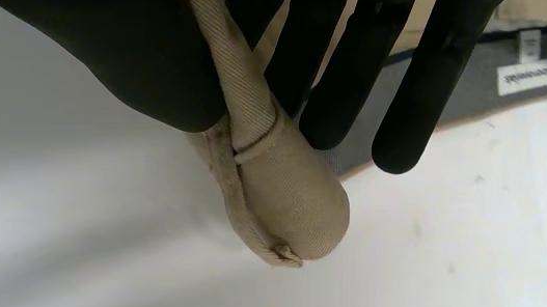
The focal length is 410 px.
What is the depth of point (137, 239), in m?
0.163
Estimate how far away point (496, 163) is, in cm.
25.1
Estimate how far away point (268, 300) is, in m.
0.187
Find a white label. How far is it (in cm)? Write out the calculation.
Location: (531, 75)
Opposite edges: (530, 62), (535, 88)
Span in the image = √((535 - 530)² + (88 - 62)²) = 26 px
True span ≈ 1.7 cm
Distance = focal length × true span / span in the image = 410 × 1.7 / 26 = 26.8 cm
